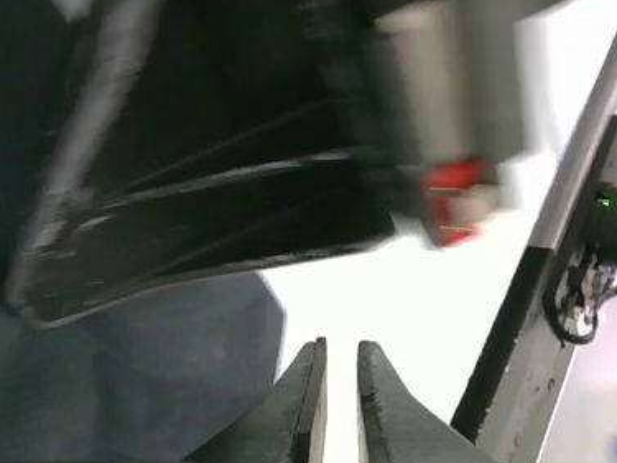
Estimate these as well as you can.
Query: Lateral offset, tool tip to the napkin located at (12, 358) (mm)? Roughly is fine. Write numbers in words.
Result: Left: seventy-one millimetres
